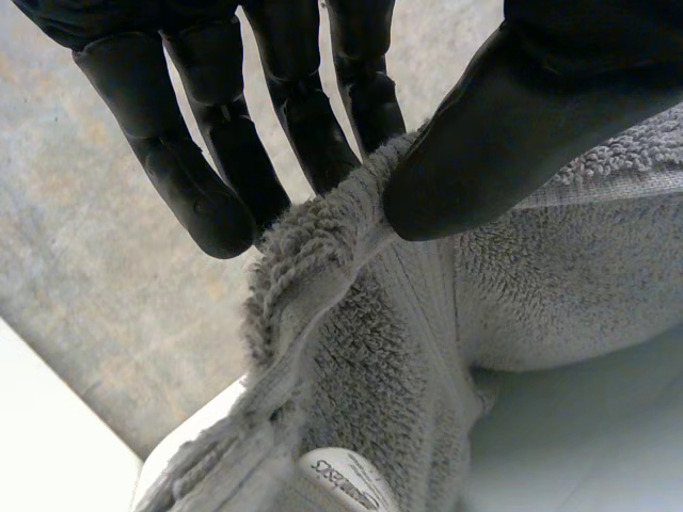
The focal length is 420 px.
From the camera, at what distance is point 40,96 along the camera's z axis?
0.595 metres

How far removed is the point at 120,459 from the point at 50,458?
0.417 feet

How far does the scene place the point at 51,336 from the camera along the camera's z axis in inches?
24.62

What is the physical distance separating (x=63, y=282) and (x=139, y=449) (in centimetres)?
29.4

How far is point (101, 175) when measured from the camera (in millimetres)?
628

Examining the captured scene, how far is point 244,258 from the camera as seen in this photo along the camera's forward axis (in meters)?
0.705

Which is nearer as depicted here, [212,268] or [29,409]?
[29,409]

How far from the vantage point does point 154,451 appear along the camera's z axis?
66.8cm

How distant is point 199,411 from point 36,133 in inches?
19.26

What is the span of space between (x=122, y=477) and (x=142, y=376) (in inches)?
5.81

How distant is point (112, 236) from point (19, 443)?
29.7cm

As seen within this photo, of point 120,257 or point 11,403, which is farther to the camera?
point 120,257

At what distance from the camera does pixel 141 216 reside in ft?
2.133

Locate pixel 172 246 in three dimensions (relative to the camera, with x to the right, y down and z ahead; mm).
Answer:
(-272, -20, 668)

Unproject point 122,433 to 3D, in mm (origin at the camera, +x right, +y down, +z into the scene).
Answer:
(-353, 279, 666)

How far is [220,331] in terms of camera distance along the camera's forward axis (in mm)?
702

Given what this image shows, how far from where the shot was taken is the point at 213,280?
692 mm

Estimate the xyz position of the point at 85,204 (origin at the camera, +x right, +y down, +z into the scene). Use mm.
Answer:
(-386, -83, 625)

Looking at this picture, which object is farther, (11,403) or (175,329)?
(175,329)

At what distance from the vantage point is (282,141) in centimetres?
70.7

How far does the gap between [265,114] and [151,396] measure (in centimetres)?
49.9
